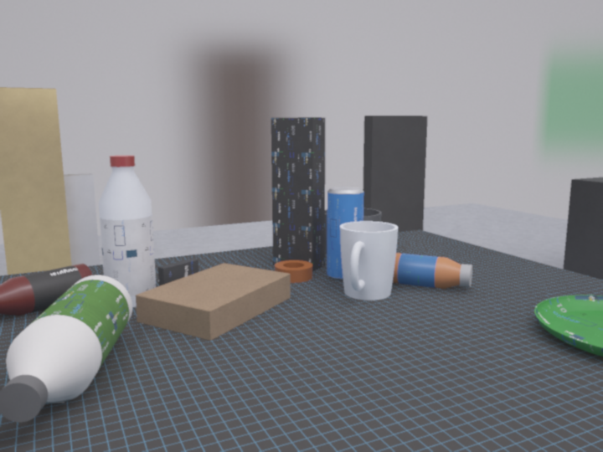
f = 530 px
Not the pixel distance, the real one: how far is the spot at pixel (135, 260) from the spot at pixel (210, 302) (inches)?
5.5 inches
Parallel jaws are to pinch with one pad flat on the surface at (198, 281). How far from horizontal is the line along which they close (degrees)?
90°
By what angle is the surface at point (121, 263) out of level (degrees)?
90°
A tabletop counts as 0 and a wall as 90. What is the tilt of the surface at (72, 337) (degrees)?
48°
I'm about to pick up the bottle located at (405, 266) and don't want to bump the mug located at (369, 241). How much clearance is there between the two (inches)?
0.4 inches
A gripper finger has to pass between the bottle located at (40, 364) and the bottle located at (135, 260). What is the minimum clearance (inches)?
3.7 inches
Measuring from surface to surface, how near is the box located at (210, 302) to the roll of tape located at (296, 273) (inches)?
2.3 inches
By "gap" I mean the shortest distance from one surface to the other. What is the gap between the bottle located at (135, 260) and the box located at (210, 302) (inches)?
1.5 inches
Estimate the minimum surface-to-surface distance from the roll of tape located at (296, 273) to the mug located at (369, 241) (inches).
2.6 inches
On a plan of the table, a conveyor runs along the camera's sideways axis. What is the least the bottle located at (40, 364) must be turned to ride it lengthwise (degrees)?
85°
